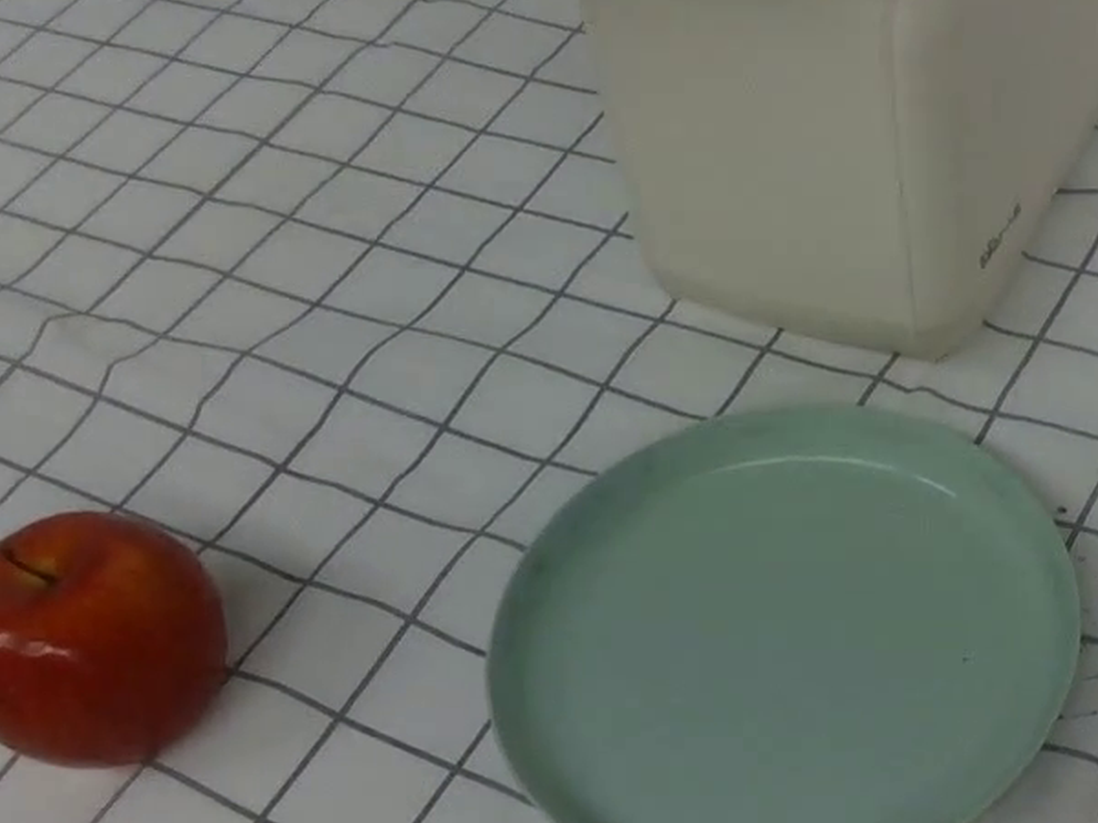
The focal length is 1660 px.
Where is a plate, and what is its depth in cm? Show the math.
Location: (785, 644)
Edges: (489, 695), (1079, 607)
Size in the image = √((1079 − 489)² + (695 − 607)²) = 597 px
Physical size ≈ 18.6 cm
Depth = focal length × physical size / size in the image = 1660 × 18.6 / 597 = 51.7 cm
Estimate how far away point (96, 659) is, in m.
0.502
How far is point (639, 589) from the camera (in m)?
0.554
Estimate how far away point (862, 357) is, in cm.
61.5
